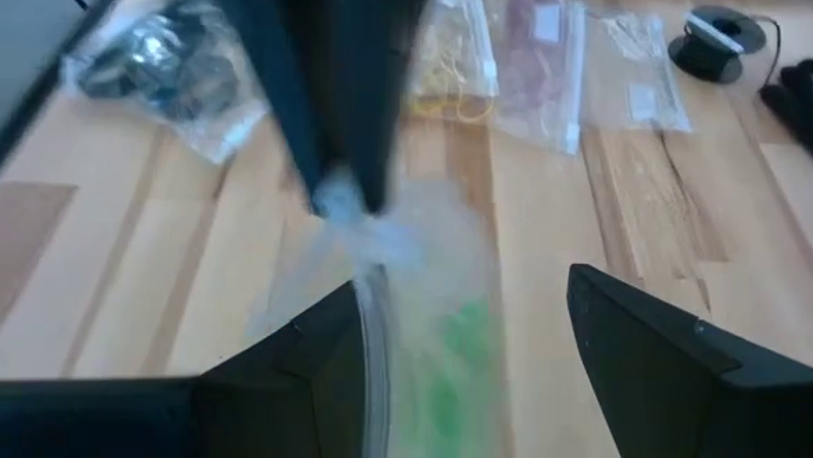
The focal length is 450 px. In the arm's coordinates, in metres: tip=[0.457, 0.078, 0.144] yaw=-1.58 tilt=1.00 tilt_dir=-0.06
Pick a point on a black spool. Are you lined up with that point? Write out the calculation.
Black spool: pixel (701, 56)
Spot straight below the gripper: (435, 419)
Gap right in the image ~ 0.231 m
Gap up in the image ~ 0.294 m
Image right, in the arm's axes = (cos(yaw), sin(yaw)) = (cos(-1.58), sin(-1.58)) = (-0.009, -1.000)
Image up, in the arm's axes = (-sin(yaw), cos(yaw)) = (1.000, -0.009)
Move = gap right * image right + gap up * image up = 0.231 * (-0.009, -1.000) + 0.294 * (1.000, -0.009) = (0.292, -0.234) m
Target = tip + move = (0.457, 0.078) + (0.292, -0.234) = (0.749, -0.156) m
Length of the move = sqrt(0.292**2 + (-0.234)**2) = 0.374 m
Lined up (within 0.02 m)? 0.374 >= 0.02, so no
